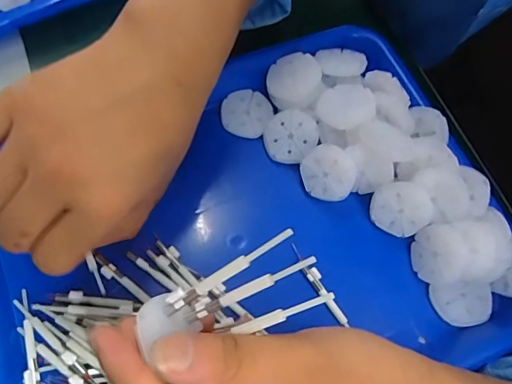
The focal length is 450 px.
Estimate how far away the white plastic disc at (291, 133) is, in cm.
31.8
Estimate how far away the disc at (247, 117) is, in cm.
33.0
